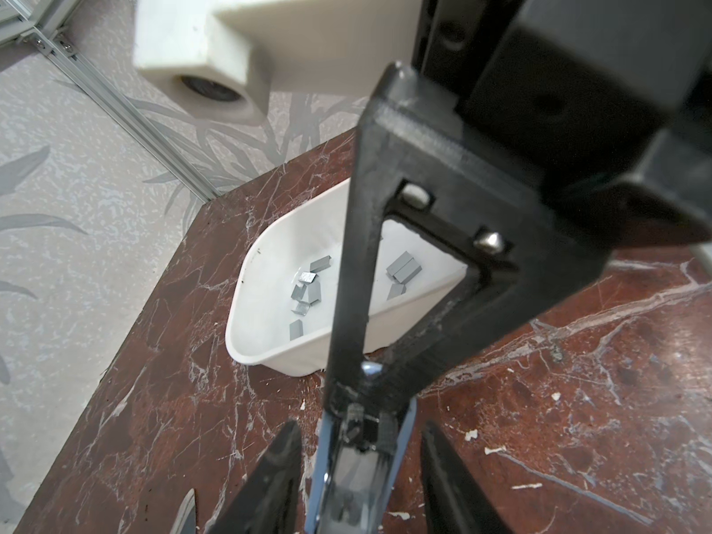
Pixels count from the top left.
Input: From the camera's point of view, which is nearer: the white tray at 305,362 or the small blue stapler at 357,475?
Output: small blue stapler
Input: Could you estimate how far point 405,169 is from the camera? (in centimetres)
Output: 6.9
Input: Which is further off, point 216,154 or the staples at 308,289?
Output: point 216,154
Input: depth of point 613,495
(in centimetres)
Output: 14.6
Input: Tell me how far into the scene point 611,409 sits, measured from the camera. (in centimetres)
Output: 16.4
